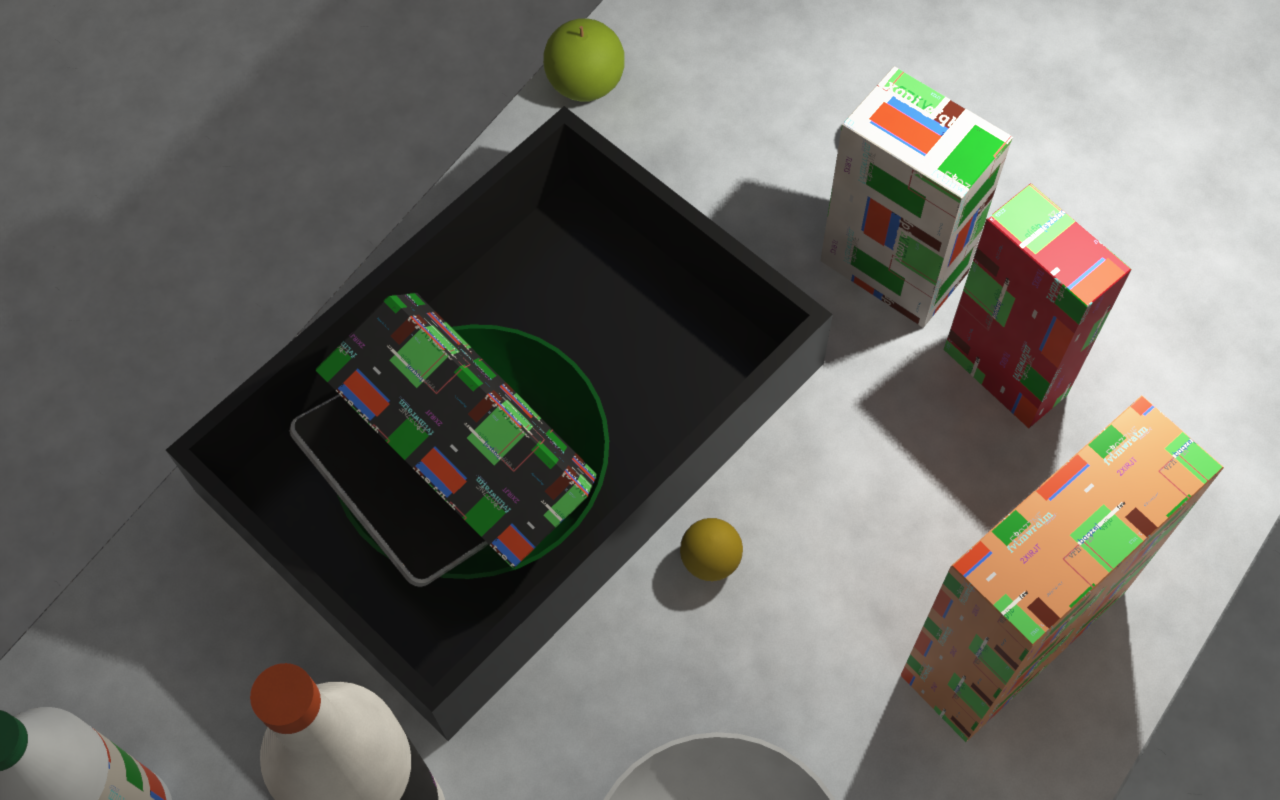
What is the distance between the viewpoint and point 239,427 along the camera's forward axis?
1078 millimetres

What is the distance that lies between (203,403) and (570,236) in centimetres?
110.8

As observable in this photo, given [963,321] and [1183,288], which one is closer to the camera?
[963,321]

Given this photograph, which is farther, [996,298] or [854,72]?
[854,72]

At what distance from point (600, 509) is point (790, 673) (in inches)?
6.85

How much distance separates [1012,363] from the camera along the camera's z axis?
107.9cm

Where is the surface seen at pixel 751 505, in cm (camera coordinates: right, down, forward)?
(7.8, 7.4, 110.0)

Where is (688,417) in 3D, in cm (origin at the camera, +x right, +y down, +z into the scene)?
(3.5, 1.3, 112.7)

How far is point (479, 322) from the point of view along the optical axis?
1165 mm

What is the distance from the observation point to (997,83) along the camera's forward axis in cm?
125.3

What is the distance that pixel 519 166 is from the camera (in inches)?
45.05

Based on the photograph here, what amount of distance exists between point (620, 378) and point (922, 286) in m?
0.23

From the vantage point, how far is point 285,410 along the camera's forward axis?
43.78 inches

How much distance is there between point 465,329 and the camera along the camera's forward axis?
110.4 cm

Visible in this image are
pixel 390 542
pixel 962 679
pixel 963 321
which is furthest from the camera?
pixel 963 321

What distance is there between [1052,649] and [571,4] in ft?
5.59

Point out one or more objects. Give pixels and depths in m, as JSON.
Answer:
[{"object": "box", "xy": [458, 425], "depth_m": 0.965}]

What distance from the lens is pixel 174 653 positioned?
1.06 metres
